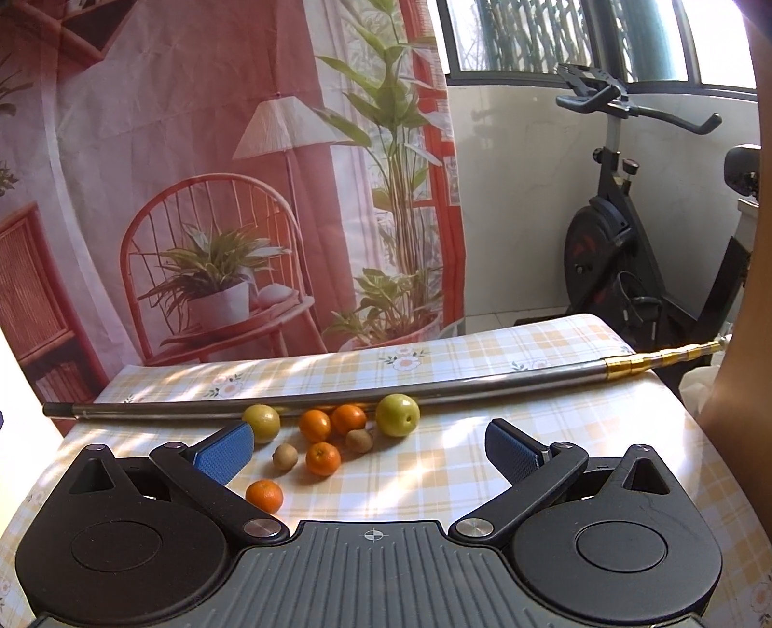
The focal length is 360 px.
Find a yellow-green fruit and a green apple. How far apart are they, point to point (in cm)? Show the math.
Yellow-green fruit: at (262, 423), depth: about 39.6 cm
Green apple: at (397, 414), depth: about 37.4 cm
Offset across the image: about 15.4 cm
Depth offset = 39.6 - 37.4 = 2.2 cm
Total distance = sqrt(offset across the image^2 + depth offset^2) = sqrt(15.4^2 + 2.2^2) = 15.6 cm
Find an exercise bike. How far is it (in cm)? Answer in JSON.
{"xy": [627, 251], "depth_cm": 85.8}
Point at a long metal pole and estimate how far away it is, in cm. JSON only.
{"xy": [483, 384], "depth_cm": 40.6}
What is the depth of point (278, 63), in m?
0.593
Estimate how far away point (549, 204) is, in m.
1.271
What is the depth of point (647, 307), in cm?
62.5
